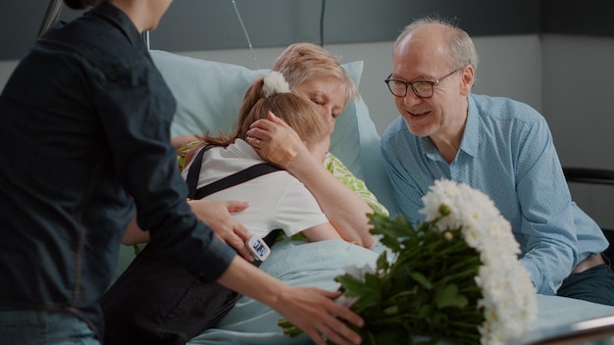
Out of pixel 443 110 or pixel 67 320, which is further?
pixel 443 110

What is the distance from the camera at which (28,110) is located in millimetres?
1471

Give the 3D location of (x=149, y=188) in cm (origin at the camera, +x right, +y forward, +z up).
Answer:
(-24, 147, -2)

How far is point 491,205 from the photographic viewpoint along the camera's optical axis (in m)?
1.62

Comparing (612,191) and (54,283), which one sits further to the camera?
(612,191)

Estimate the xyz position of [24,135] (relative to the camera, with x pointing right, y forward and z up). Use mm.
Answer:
(-426, 1476, 55)

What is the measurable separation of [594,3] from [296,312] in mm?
2879

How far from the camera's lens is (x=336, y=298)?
1743mm

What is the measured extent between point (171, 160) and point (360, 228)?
1.02 meters

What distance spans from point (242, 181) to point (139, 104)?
2.66 ft

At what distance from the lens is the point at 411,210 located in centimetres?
292

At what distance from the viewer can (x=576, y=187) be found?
14.3ft

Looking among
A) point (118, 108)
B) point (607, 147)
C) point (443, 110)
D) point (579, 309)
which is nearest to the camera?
point (118, 108)

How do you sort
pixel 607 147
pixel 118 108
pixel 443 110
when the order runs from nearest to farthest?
pixel 118 108, pixel 443 110, pixel 607 147

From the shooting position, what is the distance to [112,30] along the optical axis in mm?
1497

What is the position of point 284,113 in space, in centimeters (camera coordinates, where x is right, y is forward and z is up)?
(-6, 248, 15)

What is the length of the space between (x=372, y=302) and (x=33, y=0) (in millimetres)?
1923

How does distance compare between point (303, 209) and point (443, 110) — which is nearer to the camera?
point (303, 209)

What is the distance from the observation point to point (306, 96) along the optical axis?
2691 mm

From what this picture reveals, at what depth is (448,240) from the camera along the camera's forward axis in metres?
1.62

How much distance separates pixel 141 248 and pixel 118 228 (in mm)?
1001

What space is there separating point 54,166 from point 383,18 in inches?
102

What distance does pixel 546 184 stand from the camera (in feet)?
9.01
